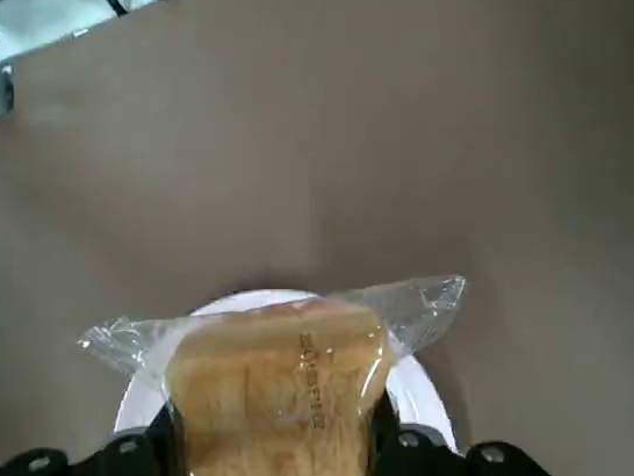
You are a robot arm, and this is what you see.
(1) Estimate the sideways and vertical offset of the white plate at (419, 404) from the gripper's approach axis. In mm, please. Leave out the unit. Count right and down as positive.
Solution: [+64, +38]
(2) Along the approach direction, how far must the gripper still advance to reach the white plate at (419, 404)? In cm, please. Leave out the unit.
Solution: 6.6
